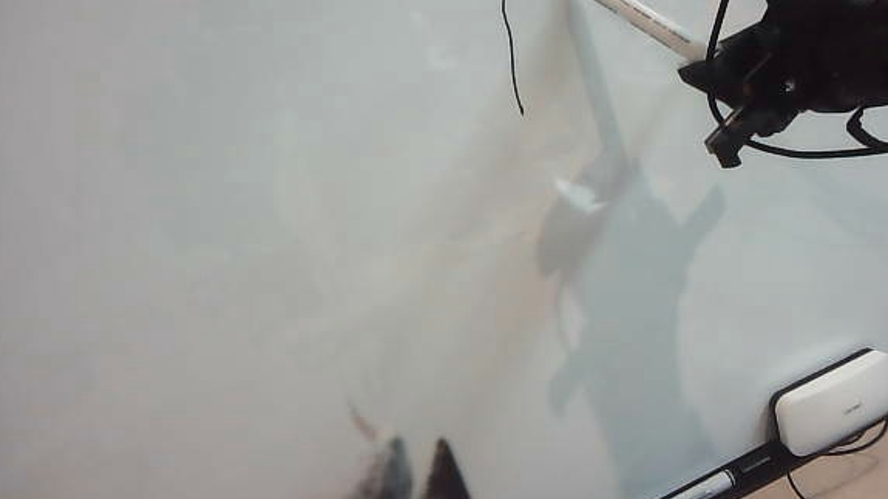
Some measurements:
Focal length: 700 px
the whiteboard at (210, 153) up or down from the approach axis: Down.
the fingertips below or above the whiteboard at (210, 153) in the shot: Below.
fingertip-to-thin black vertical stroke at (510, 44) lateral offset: Right 24 millimetres.
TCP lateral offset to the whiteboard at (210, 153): Left 173 millimetres.
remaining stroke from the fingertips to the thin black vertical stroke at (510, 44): 431 millimetres.
